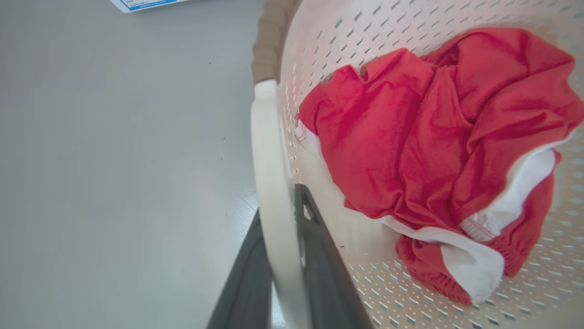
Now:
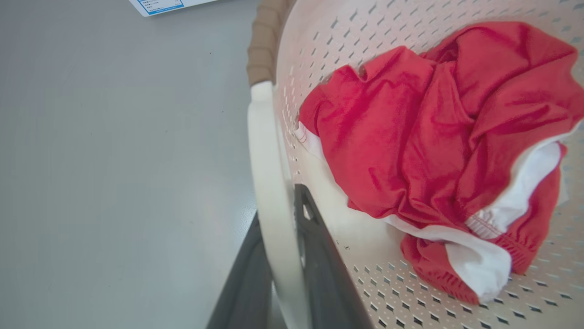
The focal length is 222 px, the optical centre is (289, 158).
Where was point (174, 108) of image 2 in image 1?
[103, 206]
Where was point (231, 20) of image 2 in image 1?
[221, 27]
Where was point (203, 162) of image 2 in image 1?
out of view
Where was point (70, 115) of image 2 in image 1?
out of view
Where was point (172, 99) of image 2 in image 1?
[100, 188]
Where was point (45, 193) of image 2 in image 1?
out of view
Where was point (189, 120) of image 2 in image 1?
[132, 232]
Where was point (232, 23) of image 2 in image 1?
[222, 33]
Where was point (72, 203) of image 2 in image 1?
out of view
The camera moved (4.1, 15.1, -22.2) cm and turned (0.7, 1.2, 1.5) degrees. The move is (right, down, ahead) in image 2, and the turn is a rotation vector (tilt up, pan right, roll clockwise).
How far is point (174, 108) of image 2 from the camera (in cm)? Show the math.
Same point in image 1: (103, 206)
Lens distortion: small
With the camera's turn undone = (103, 206) rotated by (-0.7, -1.2, -1.5) degrees = (96, 215)
Parallax in y = 215 − 108 = 107 px
Pixels from centre = 215 − 158 = 57 px
Depth = (focal length × move down − pixels from centre × move ahead) / parallax = (222 × 15.1 − 57 × (-22.2)) / 107 = (3352.2 − (-1265.4)) / 107 = 4617.6 / 107 = 43.2 cm
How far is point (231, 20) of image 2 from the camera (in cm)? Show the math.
Same point in image 1: (221, 27)
Lens distortion: small
With the camera's turn undone = (221, 27) rotated by (-0.7, -1.2, -1.5) degrees = (213, 32)
Parallax in x = 213 − 231 = -18 px
Pixels from centre = 213 − 289 = -76 px
Depth = (focal length × move right − pixels from centre × move ahead) / parallax = (222 × 4.1 − (-76) × (-22.2)) / (-18) = (910.2 − 1687.2) / (-18) = -777 / (-18) = 43.2 cm
